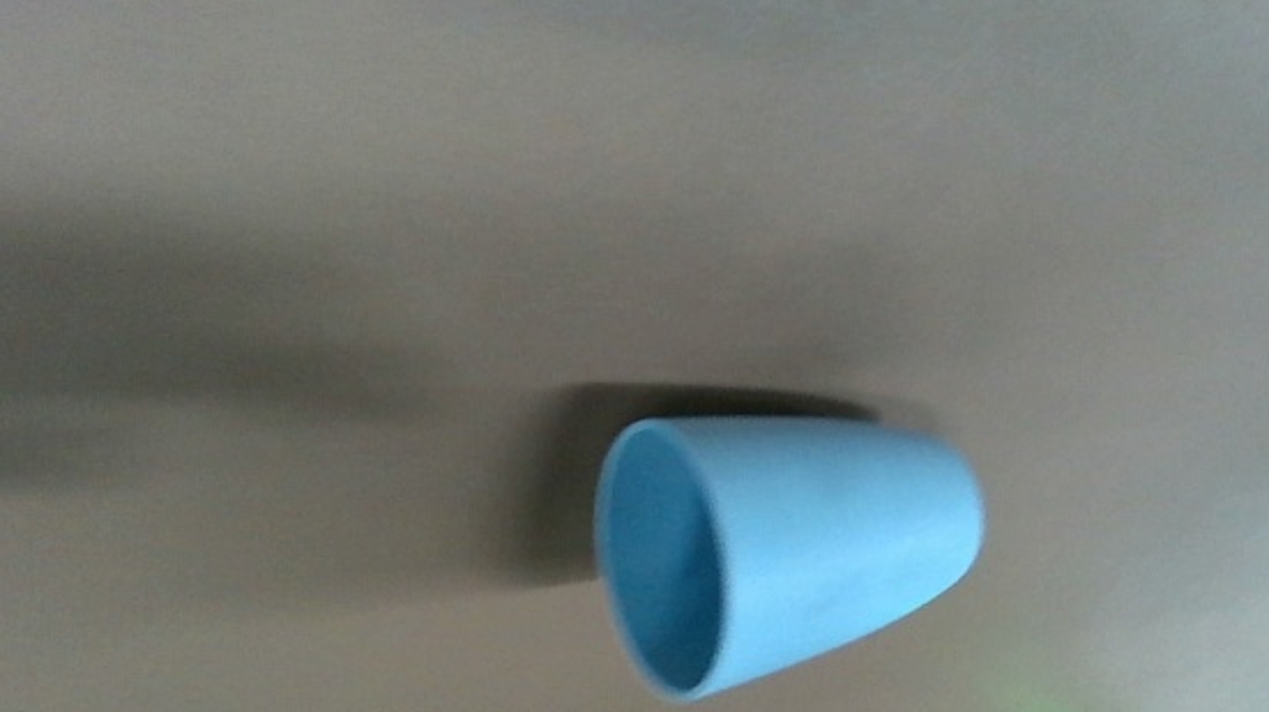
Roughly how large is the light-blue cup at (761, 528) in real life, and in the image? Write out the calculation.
Actual size ≈ 11.9 cm
Opposite edges: (607, 580), (965, 460)
Apparent size = √((965 - 607)² + (580 - 460)²) = 378 px
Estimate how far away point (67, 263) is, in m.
0.180
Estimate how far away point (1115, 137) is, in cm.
28.2
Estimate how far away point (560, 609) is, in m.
0.302
